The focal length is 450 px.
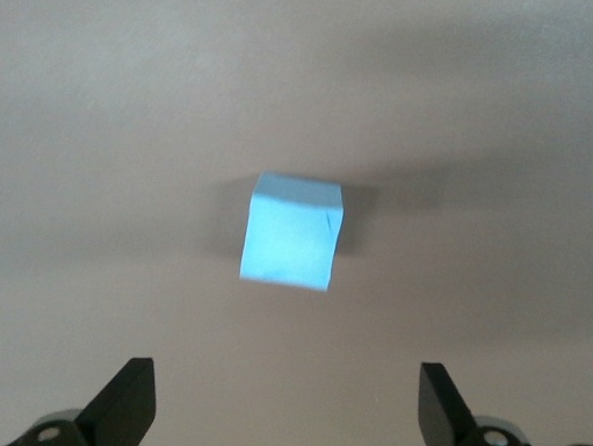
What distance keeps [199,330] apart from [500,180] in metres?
0.278

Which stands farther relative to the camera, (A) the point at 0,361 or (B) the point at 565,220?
(A) the point at 0,361

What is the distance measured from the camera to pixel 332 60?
31.1cm

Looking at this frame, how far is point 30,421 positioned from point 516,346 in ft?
1.512

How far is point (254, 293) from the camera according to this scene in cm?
38.1

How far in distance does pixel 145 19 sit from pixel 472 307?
0.335 metres

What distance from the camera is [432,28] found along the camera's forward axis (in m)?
0.299

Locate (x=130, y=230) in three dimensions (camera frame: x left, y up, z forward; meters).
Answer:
(0.133, -0.006, 0.366)

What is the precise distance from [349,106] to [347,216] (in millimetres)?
85

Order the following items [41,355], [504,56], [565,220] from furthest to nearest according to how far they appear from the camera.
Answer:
[41,355] → [565,220] → [504,56]

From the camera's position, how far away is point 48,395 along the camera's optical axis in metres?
0.431

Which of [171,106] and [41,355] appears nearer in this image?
[171,106]

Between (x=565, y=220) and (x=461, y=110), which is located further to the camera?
(x=565, y=220)

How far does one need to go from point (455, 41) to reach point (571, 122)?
0.346ft

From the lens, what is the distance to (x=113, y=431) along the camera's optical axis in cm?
12.4

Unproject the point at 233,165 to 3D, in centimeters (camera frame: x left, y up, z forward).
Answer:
(4.7, 4.3, 34.2)

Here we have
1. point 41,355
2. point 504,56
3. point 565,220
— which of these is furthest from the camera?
point 41,355

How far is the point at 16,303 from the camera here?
396mm

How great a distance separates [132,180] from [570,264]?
0.355m

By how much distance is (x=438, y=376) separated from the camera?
0.450 feet

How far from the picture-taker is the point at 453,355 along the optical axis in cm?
39.2

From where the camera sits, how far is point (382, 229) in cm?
35.4

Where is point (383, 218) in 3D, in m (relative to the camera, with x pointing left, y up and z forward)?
(-0.068, 0.003, 0.351)
